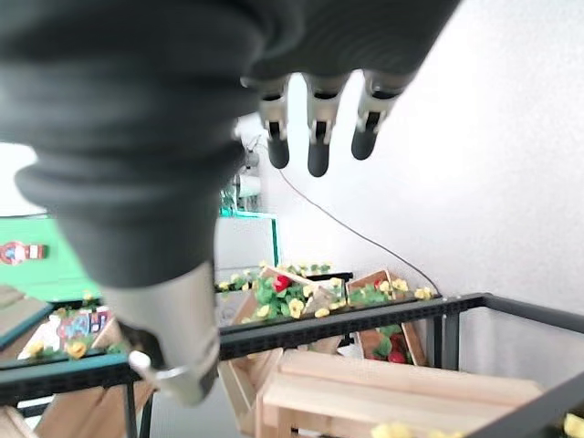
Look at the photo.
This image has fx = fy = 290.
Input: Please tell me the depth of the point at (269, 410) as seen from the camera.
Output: Its depth is about 39.3 centimetres.
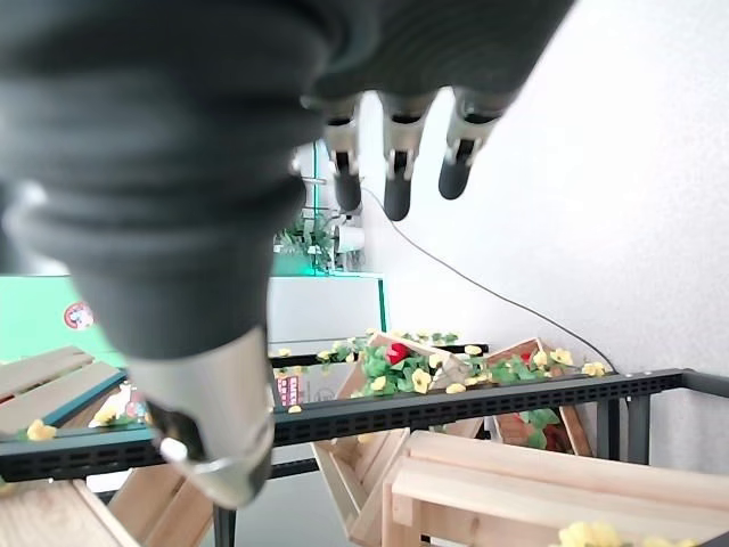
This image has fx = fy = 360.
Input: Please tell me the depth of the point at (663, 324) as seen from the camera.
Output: Its depth is about 74.5 centimetres.
